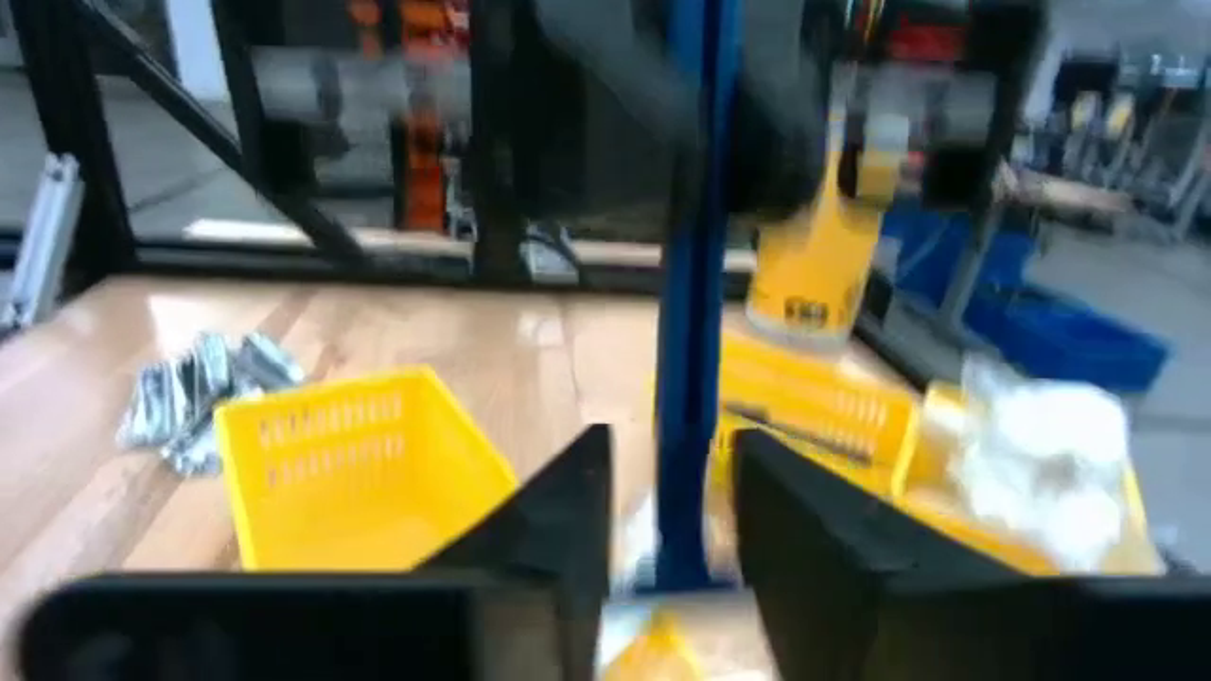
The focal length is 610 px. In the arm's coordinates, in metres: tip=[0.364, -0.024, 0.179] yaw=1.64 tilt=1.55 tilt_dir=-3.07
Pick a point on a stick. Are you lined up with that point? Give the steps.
Stick: pixel (691, 246)
Going straight down, the gripper lands at: (668, 448)
Gap right in the image ≈ -0.002 m
Gap up in the image ≈ -0.005 m (measured in the arm's xy plane; from this camera angle, the point appears above the landing spot)
Image right, in the arm's axes = (cos(yaw), sin(yaw)) = (cos(1.64), sin(1.64)) = (-0.069, 0.998)
Image up, in the arm's axes = (-sin(yaw), cos(yaw)) = (-0.998, -0.069)
Move = gap right × image right + gap up × image up = -0.002 × (-0.069, 0.998) + (-0.005) × (-0.998, -0.069) = (0.005, -0.002) m
Goal = tip + move = (0.364, -0.024) + (0.005, -0.002) = (0.369, -0.026) m
Length of the move = √(0.005² + (-0.002)²) = 0.005 m
Lined up (within 0.02 m)? 0.005 < 0.02, so yes
